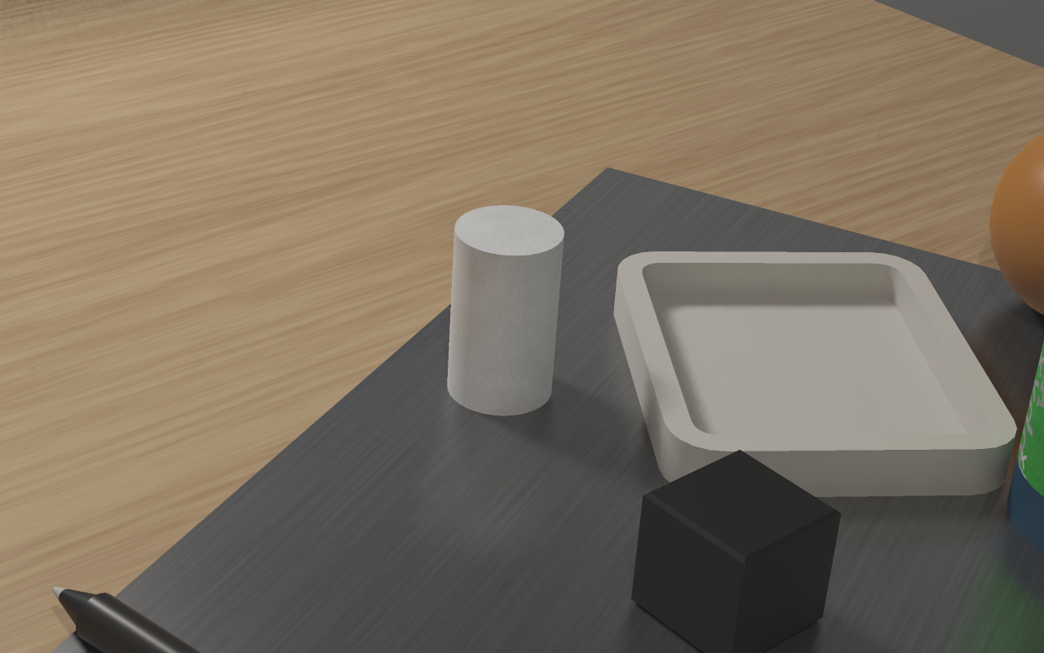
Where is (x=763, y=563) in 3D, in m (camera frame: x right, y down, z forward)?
(0.054, 0.053, 0.413)

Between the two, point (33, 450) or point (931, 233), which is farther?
point (931, 233)

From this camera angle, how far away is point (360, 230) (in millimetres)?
609

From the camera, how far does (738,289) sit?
573 mm

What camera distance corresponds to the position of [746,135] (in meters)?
0.696

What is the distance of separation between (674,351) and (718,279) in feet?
0.127

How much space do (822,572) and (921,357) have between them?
13.3 centimetres

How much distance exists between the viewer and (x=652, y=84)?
0.733 meters

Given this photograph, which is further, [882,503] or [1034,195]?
[1034,195]

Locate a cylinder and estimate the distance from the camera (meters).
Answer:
[504,308], 0.496 meters

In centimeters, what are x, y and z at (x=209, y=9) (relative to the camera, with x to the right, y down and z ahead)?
(-13.1, -13.2, 77.5)

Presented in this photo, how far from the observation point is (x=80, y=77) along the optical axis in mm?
705

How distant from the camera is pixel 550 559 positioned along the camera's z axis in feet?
1.501

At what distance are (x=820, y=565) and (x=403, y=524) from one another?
0.106 metres

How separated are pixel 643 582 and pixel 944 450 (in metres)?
0.098

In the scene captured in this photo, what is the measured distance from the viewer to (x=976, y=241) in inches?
24.81

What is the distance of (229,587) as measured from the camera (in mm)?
441

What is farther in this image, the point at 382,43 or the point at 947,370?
the point at 382,43
